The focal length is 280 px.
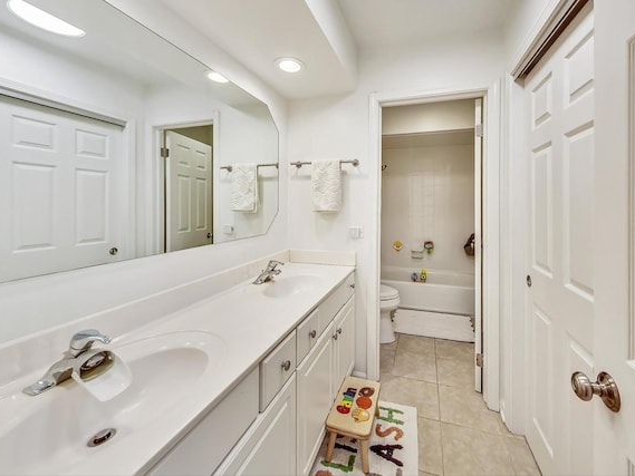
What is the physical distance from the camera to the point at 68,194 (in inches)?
33.4

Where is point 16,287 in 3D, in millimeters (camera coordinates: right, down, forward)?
(-783, 128, 764)

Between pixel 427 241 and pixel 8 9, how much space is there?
3676mm

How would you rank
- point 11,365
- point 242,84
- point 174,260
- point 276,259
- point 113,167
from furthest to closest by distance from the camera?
point 276,259 → point 242,84 → point 174,260 → point 113,167 → point 11,365

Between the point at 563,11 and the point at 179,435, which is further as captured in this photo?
the point at 563,11

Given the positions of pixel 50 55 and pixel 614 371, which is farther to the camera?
pixel 50 55

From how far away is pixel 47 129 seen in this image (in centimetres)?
80

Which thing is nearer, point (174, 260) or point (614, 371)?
point (614, 371)

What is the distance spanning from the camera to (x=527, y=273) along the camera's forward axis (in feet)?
4.48

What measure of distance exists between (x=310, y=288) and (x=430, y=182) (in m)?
2.69

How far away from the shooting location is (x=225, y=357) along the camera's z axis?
31.2 inches

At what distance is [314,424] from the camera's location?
1.24 meters

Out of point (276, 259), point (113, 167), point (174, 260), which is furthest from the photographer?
point (276, 259)

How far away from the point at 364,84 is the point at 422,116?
98cm

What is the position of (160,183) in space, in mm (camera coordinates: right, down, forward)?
(-617, -215, 1132)

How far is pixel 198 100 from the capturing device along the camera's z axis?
4.27 ft

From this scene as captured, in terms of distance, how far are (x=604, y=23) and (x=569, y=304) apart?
89 cm

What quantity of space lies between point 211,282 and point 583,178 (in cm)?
153

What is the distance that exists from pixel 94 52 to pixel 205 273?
0.90 meters

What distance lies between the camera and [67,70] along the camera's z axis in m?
0.84

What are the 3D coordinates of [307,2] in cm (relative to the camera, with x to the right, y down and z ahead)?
(-4, -94, 113)

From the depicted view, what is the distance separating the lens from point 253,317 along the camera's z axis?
3.54 ft

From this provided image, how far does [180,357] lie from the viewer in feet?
2.90
